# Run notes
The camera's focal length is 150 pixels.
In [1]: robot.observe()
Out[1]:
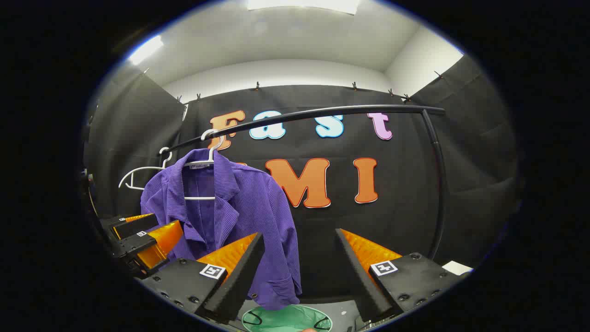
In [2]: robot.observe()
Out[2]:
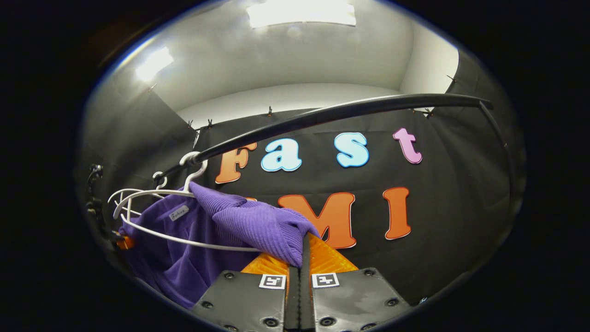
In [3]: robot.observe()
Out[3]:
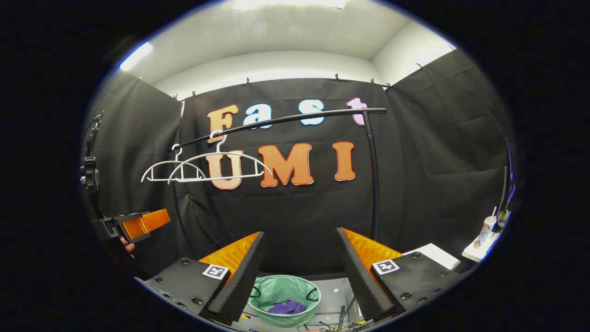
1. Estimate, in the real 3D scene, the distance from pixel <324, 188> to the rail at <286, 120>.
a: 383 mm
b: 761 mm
b
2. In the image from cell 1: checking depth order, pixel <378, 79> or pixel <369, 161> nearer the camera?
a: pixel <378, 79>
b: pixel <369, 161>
b
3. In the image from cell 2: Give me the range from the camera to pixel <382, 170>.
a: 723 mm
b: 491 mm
a
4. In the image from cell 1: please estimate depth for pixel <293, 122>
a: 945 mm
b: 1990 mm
a
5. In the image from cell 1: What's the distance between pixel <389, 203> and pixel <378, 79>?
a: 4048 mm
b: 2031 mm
b
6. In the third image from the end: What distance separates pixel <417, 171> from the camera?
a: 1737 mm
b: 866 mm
b
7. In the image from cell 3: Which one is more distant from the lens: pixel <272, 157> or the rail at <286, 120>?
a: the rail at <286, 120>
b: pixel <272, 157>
b
